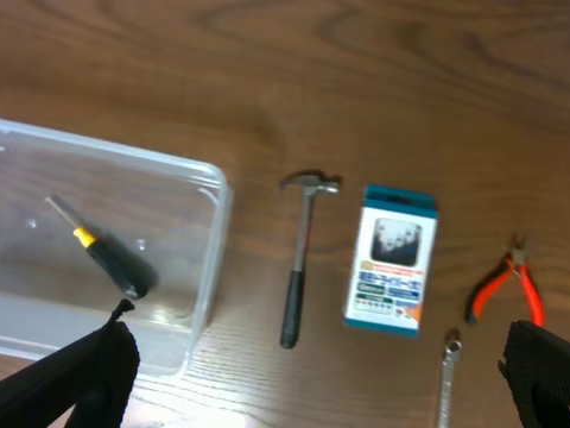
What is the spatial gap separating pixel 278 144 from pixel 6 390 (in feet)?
1.220

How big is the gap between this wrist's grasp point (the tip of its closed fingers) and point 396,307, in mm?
316

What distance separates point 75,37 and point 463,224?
0.470m

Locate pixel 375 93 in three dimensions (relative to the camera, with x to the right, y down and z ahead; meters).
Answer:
(0.100, -0.132, 0.414)

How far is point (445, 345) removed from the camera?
40.3 cm

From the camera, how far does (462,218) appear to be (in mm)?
405

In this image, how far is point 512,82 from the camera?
15.94 inches

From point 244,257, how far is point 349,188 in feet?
0.445

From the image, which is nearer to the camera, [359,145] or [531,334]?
[531,334]

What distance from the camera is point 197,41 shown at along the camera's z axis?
42.8cm

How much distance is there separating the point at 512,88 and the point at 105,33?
45.2 centimetres

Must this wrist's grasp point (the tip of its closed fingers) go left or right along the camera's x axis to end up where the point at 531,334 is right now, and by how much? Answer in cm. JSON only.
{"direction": "right", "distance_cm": 4.7}

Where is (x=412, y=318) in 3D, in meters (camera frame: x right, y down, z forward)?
(0.131, 0.107, 0.385)

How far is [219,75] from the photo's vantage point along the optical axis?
42.5 cm

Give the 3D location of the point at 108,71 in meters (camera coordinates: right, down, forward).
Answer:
(-0.191, -0.154, 0.433)

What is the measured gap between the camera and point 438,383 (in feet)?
1.323

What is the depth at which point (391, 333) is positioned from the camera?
0.408m

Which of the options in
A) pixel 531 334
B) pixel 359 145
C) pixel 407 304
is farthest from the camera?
pixel 359 145

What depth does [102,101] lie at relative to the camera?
43.3 centimetres

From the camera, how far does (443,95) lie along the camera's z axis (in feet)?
1.343

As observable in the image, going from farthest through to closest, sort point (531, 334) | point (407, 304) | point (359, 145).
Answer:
point (359, 145)
point (407, 304)
point (531, 334)

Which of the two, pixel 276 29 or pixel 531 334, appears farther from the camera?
pixel 276 29

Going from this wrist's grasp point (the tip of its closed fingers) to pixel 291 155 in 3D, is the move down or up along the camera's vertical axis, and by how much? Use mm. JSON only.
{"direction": "up", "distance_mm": 98}

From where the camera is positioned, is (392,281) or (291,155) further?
(291,155)

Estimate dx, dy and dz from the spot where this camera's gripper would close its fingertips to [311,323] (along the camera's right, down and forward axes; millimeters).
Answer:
(22, 84, 319)

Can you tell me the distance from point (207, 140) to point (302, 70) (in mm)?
129

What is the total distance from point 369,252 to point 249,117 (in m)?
0.194
